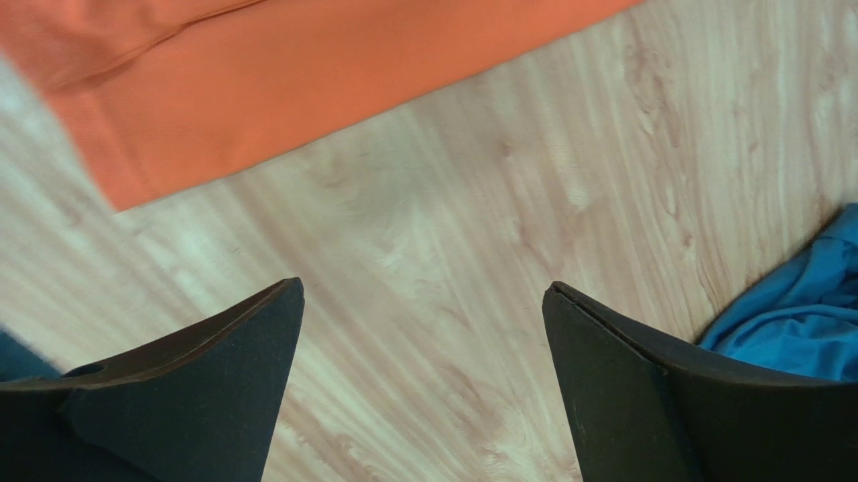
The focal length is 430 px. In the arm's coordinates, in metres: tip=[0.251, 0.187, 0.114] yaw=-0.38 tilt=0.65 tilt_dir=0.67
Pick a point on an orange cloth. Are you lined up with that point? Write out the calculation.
Orange cloth: at (192, 86)
Spot straight below the gripper: (359, 216)
Gap right in the image ~ -0.073 m
Gap up in the image ~ 0.070 m
Image right, in the arm's axes = (cos(yaw), sin(yaw)) = (cos(-0.38), sin(-0.38)) = (0.929, -0.371)
Image up, in the arm's axes = (-sin(yaw), cos(yaw)) = (0.371, 0.929)
Move = gap right * image right + gap up * image up = -0.073 * (0.929, -0.371) + 0.070 * (0.371, 0.929) = (-0.042, 0.092) m
Goal = tip + move = (0.251, 0.187) + (-0.042, 0.092) = (0.209, 0.279) m
Distance to move = sqrt((-0.042)**2 + 0.092**2) = 0.101 m
Lined up (within 0.02 m)? 0.101 >= 0.02, so no
